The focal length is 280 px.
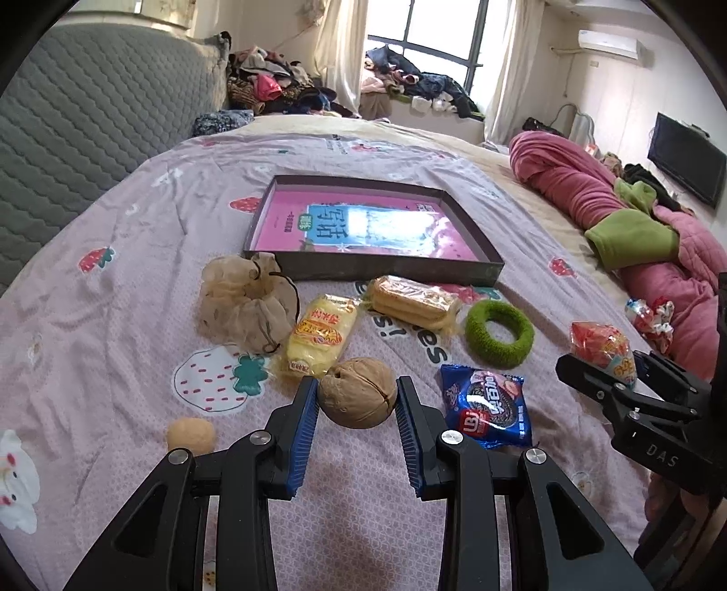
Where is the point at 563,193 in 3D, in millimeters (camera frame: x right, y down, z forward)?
(659, -380, 667)

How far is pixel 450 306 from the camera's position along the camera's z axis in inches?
9.41

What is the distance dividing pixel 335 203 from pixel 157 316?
0.306 meters

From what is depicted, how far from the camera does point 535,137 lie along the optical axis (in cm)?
71.6

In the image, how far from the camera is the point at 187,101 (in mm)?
744

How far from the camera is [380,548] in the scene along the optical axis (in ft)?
0.367

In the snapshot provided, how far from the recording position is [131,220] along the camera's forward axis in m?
0.314

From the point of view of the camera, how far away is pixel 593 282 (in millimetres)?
385

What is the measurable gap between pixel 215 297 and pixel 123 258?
191 mm

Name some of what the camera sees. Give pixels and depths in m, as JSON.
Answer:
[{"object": "walnut", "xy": [357, 399], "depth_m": 0.100}]

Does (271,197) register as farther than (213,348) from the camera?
Yes

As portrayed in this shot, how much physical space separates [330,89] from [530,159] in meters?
1.753

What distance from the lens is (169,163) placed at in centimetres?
48.9

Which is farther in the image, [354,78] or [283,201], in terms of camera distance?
[354,78]

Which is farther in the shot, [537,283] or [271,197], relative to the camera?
[271,197]

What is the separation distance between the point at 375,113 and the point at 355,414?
2.828 meters

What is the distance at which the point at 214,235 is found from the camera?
31.8 centimetres

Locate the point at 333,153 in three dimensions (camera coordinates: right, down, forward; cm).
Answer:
(-6.3, -39.1, 61.6)
